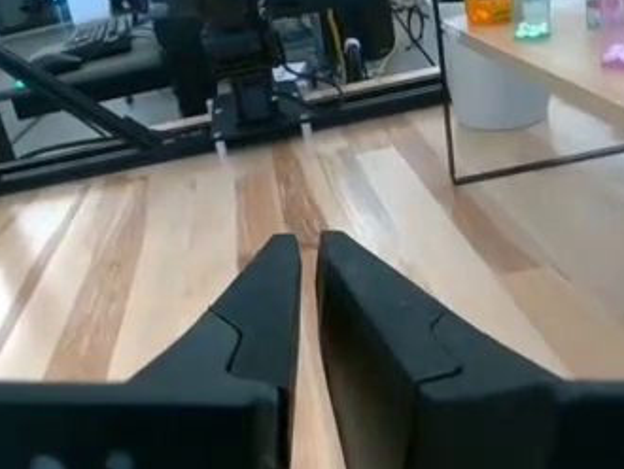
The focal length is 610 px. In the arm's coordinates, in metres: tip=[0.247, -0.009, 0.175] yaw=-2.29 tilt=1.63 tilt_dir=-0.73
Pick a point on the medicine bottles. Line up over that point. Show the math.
Medicine bottles: pixel (623, 0)
Spot straight below the gripper: below the image
Error right in the image ≈ 0.172 m
Error up in the image ≈ 0.203 m
Image right, in the arm's axes = (cos(yaw), sin(yaw)) = (cos(-2.29), sin(-2.29)) = (-0.659, -0.752)
Image up, in the arm's axes = (-sin(yaw), cos(yaw)) = (0.752, -0.659)
Move = error right × image right + error up × image up = 0.172 × (-0.659, -0.752) + 0.203 × (0.752, -0.659) = (0.039, -0.263) m
Goal = tip + move = (0.247, -0.009) + (0.039, -0.263) = (0.286, -0.272) m
Length of the move = √(0.039² + (-0.263)²) = 0.266 m
Lined up already (within 0.02 m)? 0.266 ≥ 0.02, so no
